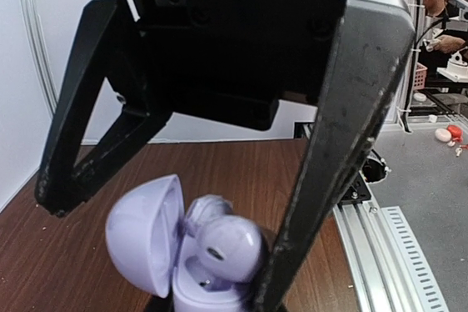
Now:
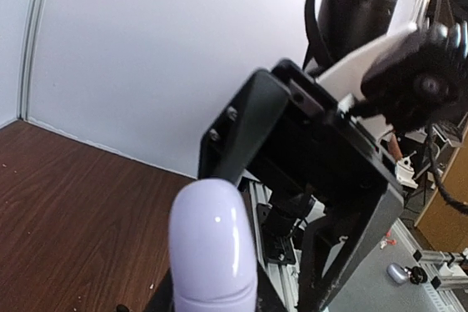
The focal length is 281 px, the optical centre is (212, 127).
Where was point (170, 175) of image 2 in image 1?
[221, 145]
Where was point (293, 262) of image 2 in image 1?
[368, 197]
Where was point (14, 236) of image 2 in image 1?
[81, 256]
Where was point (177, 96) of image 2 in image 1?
hidden
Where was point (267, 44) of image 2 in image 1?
out of view
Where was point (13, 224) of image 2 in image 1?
[78, 245]
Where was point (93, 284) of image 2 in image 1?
hidden
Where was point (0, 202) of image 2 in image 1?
[61, 228]
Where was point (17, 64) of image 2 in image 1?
[40, 97]
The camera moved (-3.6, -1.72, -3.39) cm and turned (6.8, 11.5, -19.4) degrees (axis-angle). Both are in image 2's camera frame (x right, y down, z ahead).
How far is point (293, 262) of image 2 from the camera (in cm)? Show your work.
Match in image 1: (368, 197)
Lens distortion: too large to triangulate
Estimated depth ≈ 50.0 cm
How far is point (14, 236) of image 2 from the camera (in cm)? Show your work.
Match in image 1: (81, 256)
Lens distortion: too large to triangulate
Estimated depth ≈ 35.5 cm
